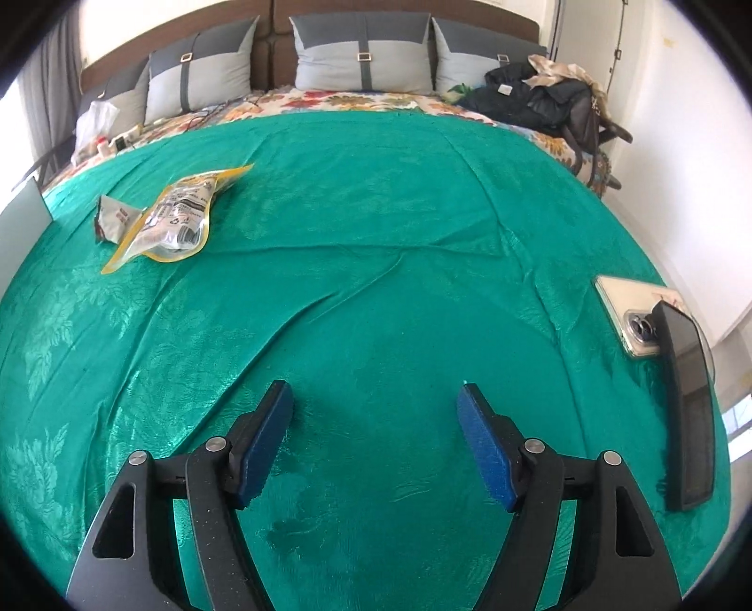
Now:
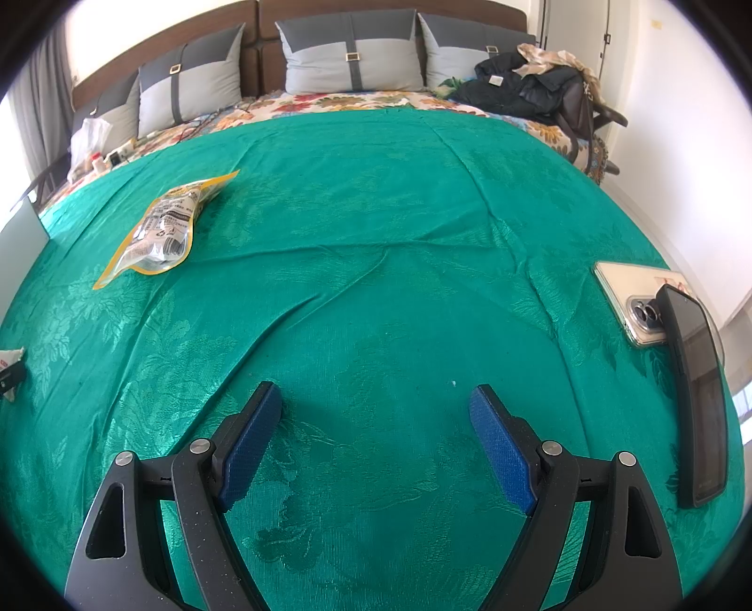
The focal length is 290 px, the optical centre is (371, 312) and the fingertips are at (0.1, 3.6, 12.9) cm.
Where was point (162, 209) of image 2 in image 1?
[176, 197]
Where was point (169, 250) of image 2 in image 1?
[183, 238]
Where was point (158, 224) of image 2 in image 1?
[172, 212]
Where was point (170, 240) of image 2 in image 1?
[185, 229]
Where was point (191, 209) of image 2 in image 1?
[206, 199]
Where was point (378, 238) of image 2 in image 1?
[394, 240]
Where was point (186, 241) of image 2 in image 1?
[201, 230]
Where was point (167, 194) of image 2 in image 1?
[179, 182]
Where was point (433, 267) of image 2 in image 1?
[446, 272]
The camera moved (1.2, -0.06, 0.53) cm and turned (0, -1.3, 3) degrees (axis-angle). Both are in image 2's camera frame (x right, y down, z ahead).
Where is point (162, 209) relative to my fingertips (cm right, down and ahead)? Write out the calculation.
Match in image 1: (176, 197)
Lens distortion: too large to triangulate
Estimated depth ~ 17.9 cm
Right of the camera ~ -16.8 cm
Down from the camera ~ -8.3 cm
From the fingertips = (right, down, depth) - fingertips = (-16.8, -8.3, 17.9) - (0.1, 3.6, 12.9) = (-16.9, -11.9, 5.0) cm
Between the fingers? no
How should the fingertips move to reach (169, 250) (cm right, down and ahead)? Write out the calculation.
Match in image 1: (183, 238)
Lens distortion: too large to triangulate
Estimated depth ~ 15.9 cm
Right of the camera ~ -13.7 cm
Down from the camera ~ -4.2 cm
From the fingertips = (right, down, depth) - fingertips = (-13.7, -4.2, 15.9) - (0.1, 3.6, 12.9) = (-13.8, -7.8, 3.0) cm
Between the fingers? no
